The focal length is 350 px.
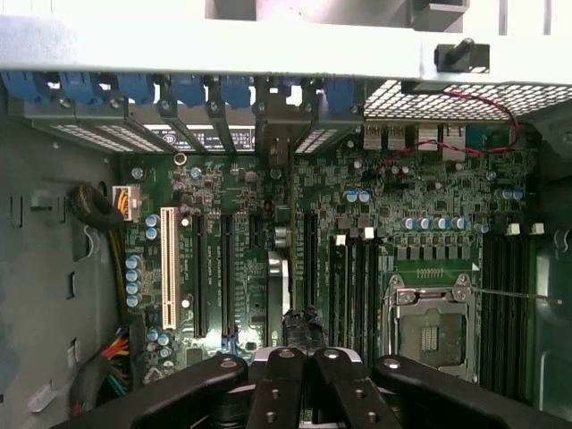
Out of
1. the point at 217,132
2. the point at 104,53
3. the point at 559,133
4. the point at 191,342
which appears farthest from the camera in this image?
the point at 191,342

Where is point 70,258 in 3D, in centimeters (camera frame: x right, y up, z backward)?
(-12.1, -2.3, -19.6)

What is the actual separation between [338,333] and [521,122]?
19.9 cm

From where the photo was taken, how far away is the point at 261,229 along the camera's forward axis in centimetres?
26.0

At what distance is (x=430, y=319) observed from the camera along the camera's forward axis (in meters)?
0.274

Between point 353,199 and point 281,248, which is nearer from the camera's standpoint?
point 281,248

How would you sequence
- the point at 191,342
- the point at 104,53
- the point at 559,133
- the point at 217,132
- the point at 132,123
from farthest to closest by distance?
the point at 191,342
the point at 559,133
the point at 217,132
the point at 132,123
the point at 104,53

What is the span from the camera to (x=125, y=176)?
25.4 centimetres

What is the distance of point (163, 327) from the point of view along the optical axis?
24.5 cm

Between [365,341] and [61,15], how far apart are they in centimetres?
26.2

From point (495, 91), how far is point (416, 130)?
7.5cm

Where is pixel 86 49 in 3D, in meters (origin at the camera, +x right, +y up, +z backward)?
(-0.061, 0.051, -0.106)

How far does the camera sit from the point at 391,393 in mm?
95

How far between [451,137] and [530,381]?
0.211m

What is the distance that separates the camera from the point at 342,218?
265 mm

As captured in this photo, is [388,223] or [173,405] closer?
[173,405]

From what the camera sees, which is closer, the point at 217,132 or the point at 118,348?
the point at 217,132

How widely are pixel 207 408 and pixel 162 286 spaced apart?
17.7 cm

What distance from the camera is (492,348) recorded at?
281 mm

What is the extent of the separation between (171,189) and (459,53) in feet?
0.663

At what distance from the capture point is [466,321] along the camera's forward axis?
277 millimetres

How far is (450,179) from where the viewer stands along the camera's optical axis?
0.898 feet

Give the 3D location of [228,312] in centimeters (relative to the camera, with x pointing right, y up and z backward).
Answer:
(-4.2, -7.0, -26.2)
